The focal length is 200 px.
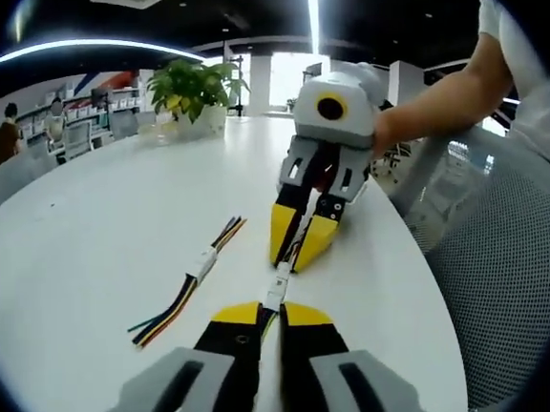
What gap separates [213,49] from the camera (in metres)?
4.56

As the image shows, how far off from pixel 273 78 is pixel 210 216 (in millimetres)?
5915

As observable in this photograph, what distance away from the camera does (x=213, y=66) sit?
576 millimetres

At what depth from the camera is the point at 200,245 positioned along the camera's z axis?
174 mm

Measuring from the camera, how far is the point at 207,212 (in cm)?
22.6

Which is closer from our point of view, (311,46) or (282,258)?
(282,258)

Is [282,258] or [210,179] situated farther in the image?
[210,179]

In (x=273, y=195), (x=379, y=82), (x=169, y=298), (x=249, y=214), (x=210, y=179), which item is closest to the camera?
(x=169, y=298)

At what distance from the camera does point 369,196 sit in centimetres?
29.0

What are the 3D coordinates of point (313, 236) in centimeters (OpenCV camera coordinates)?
(3.0, 2.4, 15.2)

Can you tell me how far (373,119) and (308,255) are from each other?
0.13 meters

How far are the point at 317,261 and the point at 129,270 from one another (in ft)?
0.54

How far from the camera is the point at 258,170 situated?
36.4 cm

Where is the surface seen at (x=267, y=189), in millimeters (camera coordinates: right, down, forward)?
(-10, -24, 290)

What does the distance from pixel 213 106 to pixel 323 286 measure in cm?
68.9

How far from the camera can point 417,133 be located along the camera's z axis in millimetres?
229

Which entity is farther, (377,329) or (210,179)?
(210,179)

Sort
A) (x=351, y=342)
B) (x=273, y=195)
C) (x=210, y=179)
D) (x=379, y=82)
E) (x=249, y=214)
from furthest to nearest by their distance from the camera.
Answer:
(x=210, y=179), (x=273, y=195), (x=249, y=214), (x=379, y=82), (x=351, y=342)

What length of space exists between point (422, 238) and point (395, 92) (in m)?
5.49

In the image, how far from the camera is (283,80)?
487.4cm

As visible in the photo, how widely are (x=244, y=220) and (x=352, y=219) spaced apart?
0.411 feet

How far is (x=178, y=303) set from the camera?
0.12m

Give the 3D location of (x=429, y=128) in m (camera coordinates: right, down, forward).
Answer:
(0.228, -0.116, 0.217)
